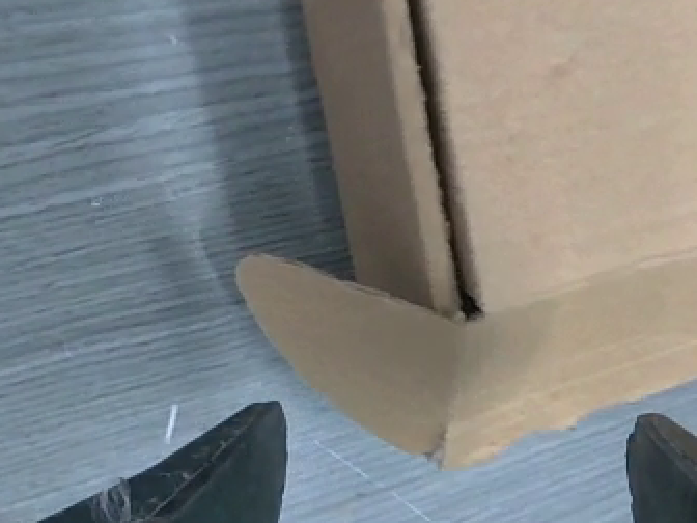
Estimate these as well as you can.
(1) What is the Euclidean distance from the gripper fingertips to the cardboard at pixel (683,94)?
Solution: 86 millimeters.
